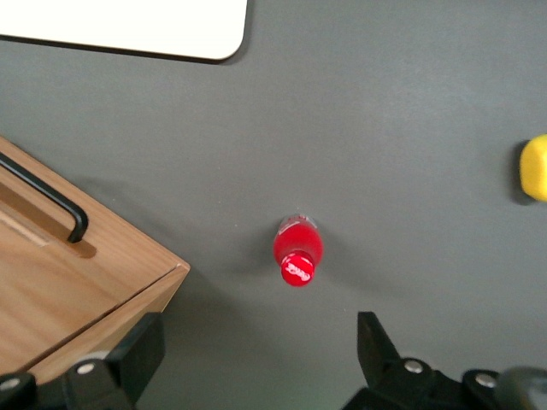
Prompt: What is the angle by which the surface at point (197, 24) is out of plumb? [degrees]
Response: 88

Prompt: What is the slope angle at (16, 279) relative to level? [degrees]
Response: 90

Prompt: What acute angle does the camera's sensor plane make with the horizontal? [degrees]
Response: 6

